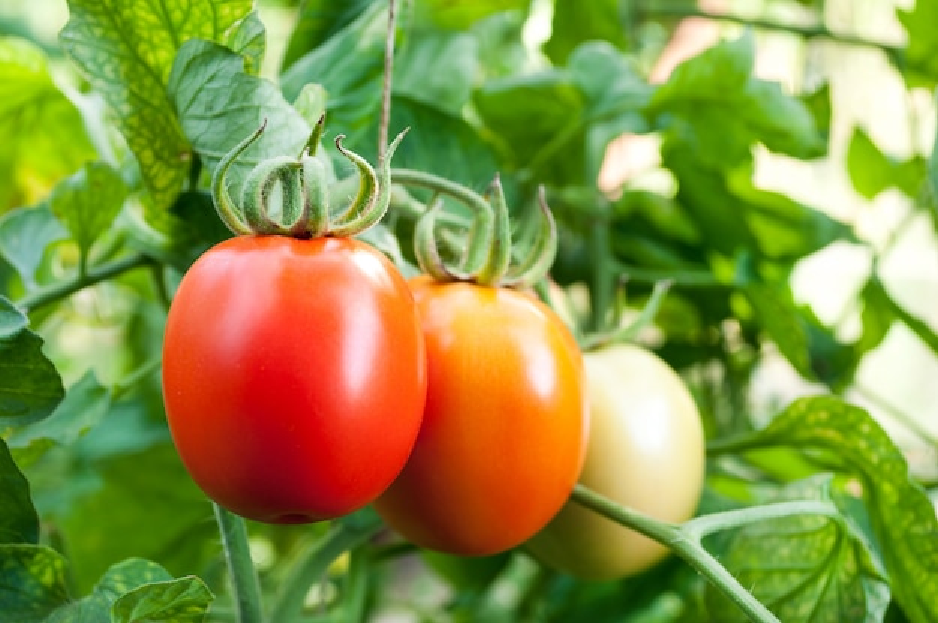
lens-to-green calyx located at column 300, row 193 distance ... 36 cm
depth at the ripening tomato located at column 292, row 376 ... 35 cm
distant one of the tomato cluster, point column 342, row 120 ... point column 342, row 120
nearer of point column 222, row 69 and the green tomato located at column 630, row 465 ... point column 222, row 69
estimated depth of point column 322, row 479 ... 36 cm
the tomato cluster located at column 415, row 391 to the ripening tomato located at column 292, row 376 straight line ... 3 cm
